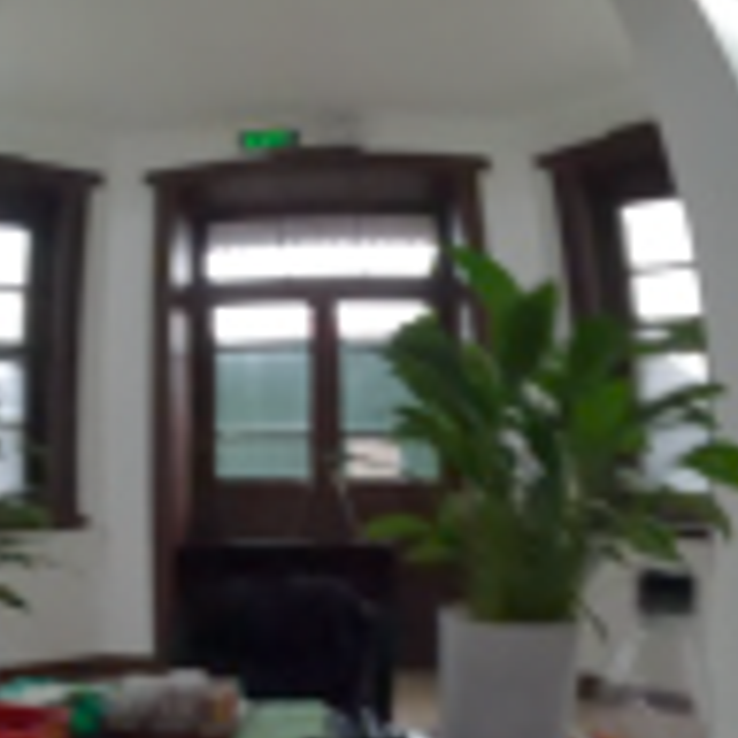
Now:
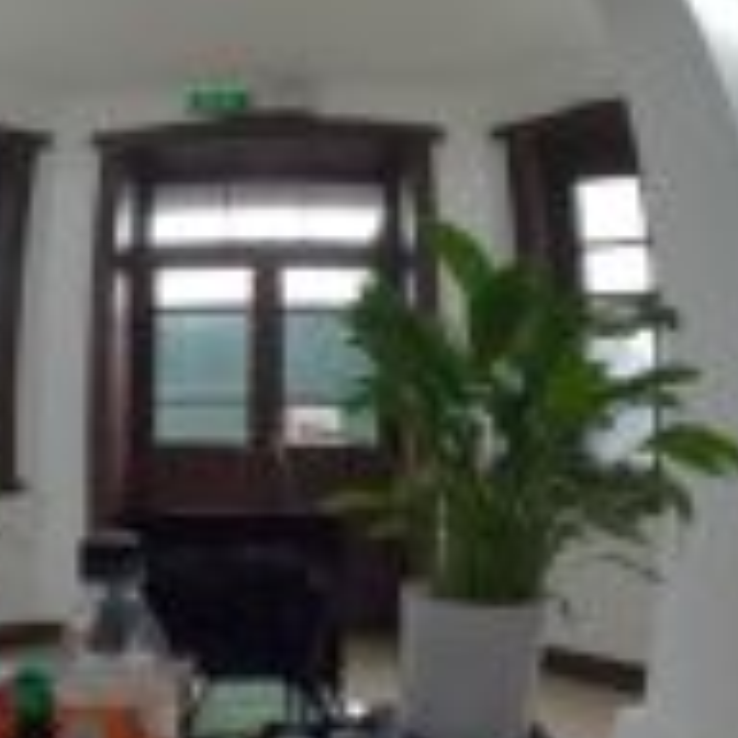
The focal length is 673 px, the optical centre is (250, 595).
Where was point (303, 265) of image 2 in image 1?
[359, 299]
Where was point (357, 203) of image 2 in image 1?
[408, 235]
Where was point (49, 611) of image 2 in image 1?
[113, 643]
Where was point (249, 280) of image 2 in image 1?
[308, 317]
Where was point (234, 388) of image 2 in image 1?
[296, 424]
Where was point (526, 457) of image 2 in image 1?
[557, 479]
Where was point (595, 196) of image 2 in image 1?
[641, 219]
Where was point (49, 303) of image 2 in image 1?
[109, 341]
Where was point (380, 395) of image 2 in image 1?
[422, 425]
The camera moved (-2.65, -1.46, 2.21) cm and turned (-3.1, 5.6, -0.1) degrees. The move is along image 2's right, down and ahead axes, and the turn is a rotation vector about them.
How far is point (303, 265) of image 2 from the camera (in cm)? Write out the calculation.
Match in image 1: (359, 299)
Lens distortion: too large to triangulate
Estimated depth ~ 355.8 cm
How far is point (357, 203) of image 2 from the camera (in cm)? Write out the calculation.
Match in image 1: (408, 235)
Lens distortion: too large to triangulate
Estimated depth ~ 349.1 cm
